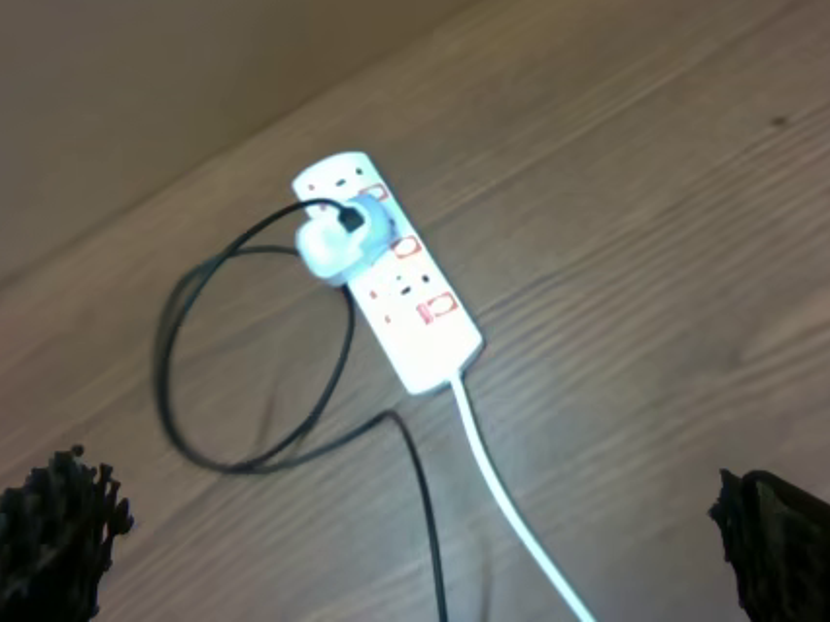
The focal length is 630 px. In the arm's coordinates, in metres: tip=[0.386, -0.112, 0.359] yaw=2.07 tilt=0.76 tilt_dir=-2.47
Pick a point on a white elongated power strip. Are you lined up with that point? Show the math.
White elongated power strip: pixel (426, 331)
Where the gripper would land, going straight down: (513, 484)
Gap right in the image: about -0.058 m
Gap up in the image: about 0.106 m
Image right, in the arm's axes = (cos(yaw), sin(yaw)) = (cos(2.07), sin(2.07)) = (-0.479, 0.878)
Image up, in the arm's axes = (-sin(yaw), cos(yaw)) = (-0.878, -0.479)
Move = gap right * image right + gap up * image up = -0.058 * (-0.479, 0.878) + 0.106 * (-0.878, -0.479) = (-0.065, -0.102) m
Target = tip + move = (0.386, -0.112) + (-0.065, -0.102) = (0.321, -0.214) m
Distance to move = sqrt((-0.065)^2 + (-0.102)^2) = 0.121 m
Lined up (within 0.02 m)? 0.121 >= 0.02, so no
